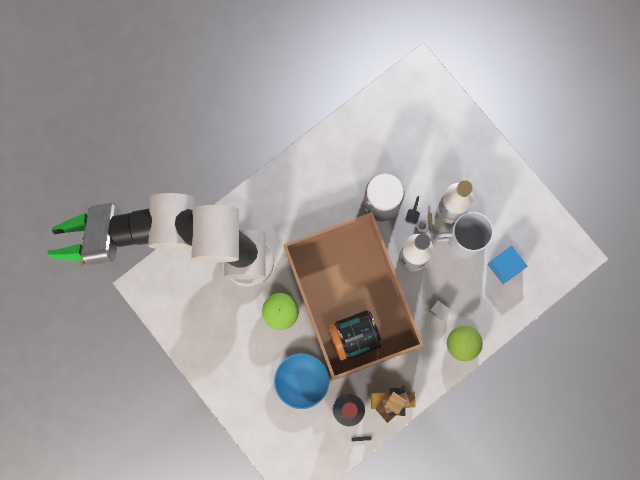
Depth order question: does the bottle at 348,410 come after the spot at pixel 372,102 going away from the camera? (Y/N)
Answer: N.
Could you estimate how far the block at 507,265 is from the camera? No need to be exact.
Answer: 7 feet.
Let me know the depth of the spot at pixel 72,347. No need to be exact.
Answer: 10 feet.
Next, the distance between the spot at pixel 293,380 and the spot at pixel 372,102. No need to be exact.
Answer: 2 feet.
